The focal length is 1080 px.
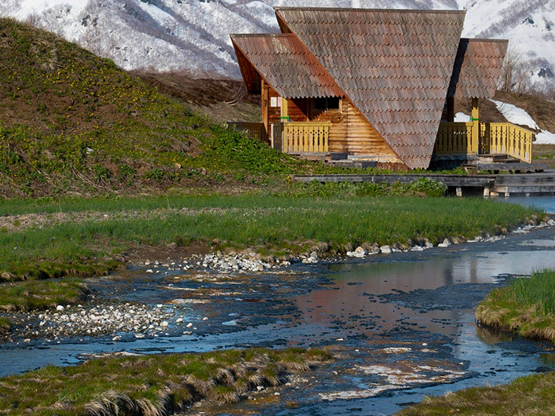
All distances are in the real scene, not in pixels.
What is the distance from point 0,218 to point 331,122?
25.3 m

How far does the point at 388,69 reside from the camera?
185ft

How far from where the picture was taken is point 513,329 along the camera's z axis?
21.1 metres

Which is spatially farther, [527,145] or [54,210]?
[527,145]

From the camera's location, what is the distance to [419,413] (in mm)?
14320

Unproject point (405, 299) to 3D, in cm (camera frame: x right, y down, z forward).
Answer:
(290, 208, 2472)

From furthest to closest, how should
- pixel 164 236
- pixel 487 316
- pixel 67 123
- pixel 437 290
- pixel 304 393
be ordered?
pixel 67 123, pixel 164 236, pixel 437 290, pixel 487 316, pixel 304 393

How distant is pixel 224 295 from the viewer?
25.0 m

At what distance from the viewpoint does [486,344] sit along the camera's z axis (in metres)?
19.9

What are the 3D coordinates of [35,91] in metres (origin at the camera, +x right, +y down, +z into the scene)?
(-12.11, -5.84, 54.08)

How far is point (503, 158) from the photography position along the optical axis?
5969 cm

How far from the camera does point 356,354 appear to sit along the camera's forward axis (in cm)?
1879

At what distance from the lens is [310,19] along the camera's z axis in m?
56.9

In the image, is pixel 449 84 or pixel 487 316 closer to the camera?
pixel 487 316

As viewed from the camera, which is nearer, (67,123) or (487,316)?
(487,316)

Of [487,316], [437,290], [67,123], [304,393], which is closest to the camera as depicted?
[304,393]

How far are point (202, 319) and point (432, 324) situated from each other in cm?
460

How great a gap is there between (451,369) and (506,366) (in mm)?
1005

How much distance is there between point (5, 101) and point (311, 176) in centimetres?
1527

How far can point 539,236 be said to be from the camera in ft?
122

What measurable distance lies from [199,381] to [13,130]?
34.8 metres

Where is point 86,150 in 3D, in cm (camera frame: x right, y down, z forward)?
(-855, -259, 4838)

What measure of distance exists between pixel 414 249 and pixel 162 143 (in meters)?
20.2
